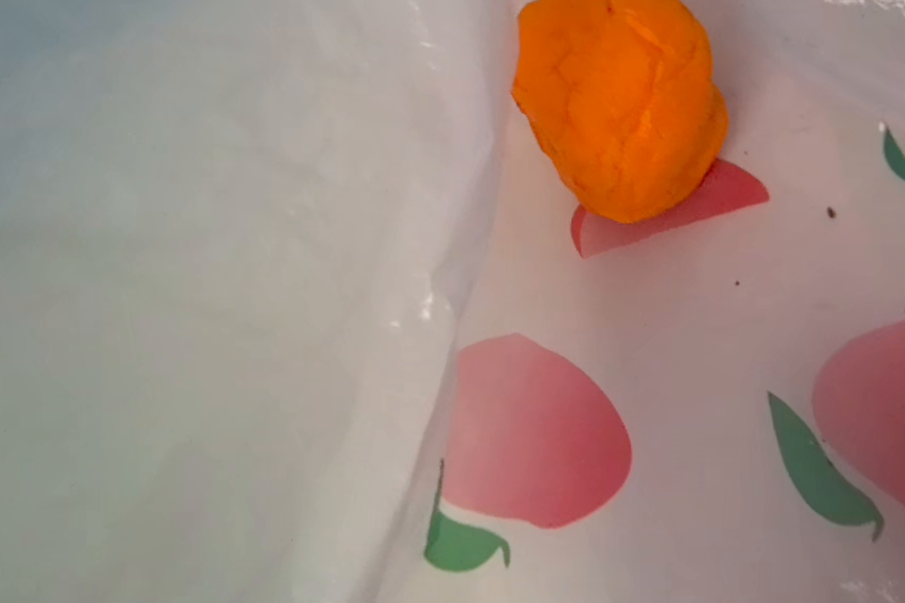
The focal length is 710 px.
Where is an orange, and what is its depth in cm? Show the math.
Location: (617, 95)
Endpoints: (538, 142), (706, 35)
Apparent span = sqrt((706 - 538)^2 + (142 - 35)^2) = 199 px
Actual span ≈ 5.7 cm
Distance from the camera = focal length * actual span / apparent span = 710 * 5.7 / 199 = 20.3 cm
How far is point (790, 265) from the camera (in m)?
0.209
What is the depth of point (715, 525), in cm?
18.9
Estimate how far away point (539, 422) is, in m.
0.219
